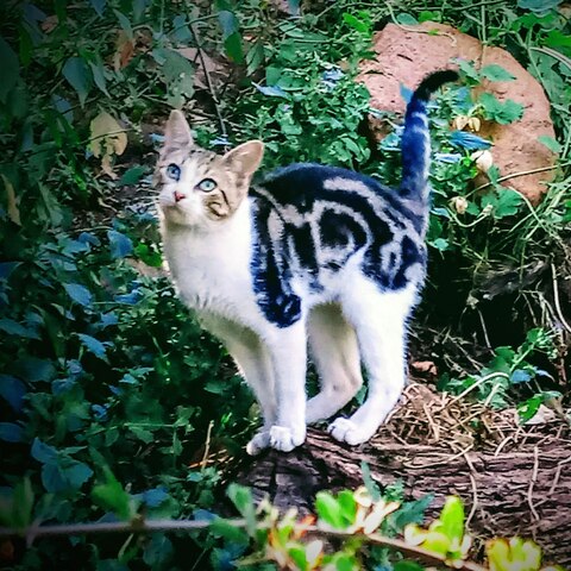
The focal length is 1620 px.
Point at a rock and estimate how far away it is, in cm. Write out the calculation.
Location: (440, 55)
Endpoints: (376, 36), (552, 155)
Apparent size = √((552 - 376)² + (155 - 36)²) = 212 px
True size ≈ 25.9 cm
Depth = focal length × true size / apparent size = 1620 × 25.9 / 212 = 197.9 cm
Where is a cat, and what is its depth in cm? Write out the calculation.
Location: (300, 270)
Endpoints: (250, 142), (364, 438)
Apparent size = √((364 - 250)² + (438 - 142)²) = 317 px
True size ≈ 36.8 cm
Depth = focal length × true size / apparent size = 1620 × 36.8 / 317 = 188.1 cm
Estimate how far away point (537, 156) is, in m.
1.988
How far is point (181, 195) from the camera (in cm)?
180.5
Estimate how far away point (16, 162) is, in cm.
182.0
